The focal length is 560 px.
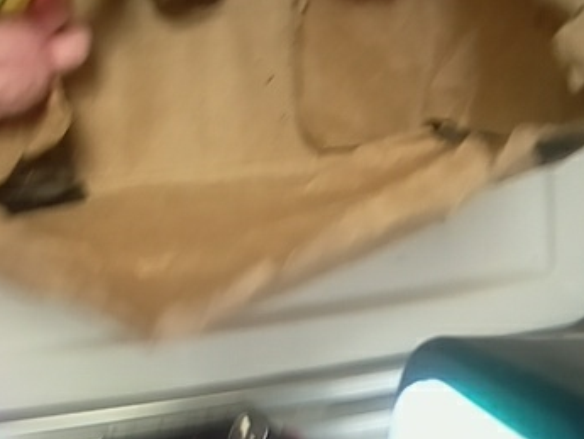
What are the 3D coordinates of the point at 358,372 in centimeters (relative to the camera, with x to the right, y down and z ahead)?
(3.1, 7.0, 27.1)

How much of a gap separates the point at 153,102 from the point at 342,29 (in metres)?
0.09

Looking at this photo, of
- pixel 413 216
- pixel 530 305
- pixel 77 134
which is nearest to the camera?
pixel 413 216

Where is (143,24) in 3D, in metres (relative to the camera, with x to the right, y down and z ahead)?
(-0.064, -0.086, 0.237)

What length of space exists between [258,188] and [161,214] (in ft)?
0.16

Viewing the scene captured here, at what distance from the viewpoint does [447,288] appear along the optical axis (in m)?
0.28

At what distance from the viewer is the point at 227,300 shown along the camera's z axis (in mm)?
122

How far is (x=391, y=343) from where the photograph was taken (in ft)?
0.90

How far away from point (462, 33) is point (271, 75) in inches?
3.40

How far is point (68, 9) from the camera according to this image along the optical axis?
20.8 centimetres

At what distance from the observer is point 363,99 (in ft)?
0.85

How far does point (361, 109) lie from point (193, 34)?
0.08m

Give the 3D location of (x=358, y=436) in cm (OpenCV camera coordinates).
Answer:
(3.1, 10.1, 27.3)

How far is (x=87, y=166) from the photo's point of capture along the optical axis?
232 mm

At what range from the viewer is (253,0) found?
249 mm

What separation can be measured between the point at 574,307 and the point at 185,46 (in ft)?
0.74

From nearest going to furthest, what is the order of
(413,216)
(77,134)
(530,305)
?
(413,216), (77,134), (530,305)

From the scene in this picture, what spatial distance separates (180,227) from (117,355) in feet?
0.24

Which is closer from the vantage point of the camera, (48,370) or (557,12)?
(557,12)

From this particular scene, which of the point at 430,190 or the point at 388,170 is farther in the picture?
the point at 388,170

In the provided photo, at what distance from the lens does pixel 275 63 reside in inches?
9.95

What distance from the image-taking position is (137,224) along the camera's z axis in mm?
214

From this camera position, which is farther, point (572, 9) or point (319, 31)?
point (319, 31)
